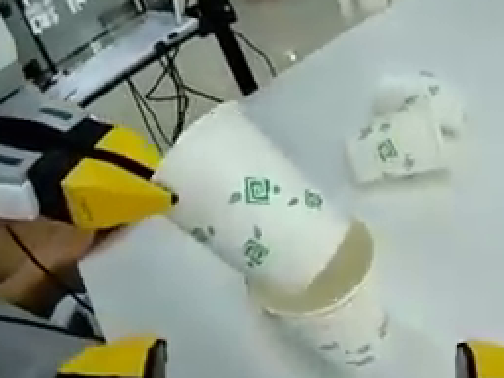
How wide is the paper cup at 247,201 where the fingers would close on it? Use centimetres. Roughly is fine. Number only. 5
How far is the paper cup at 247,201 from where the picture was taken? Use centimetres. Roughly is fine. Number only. 18
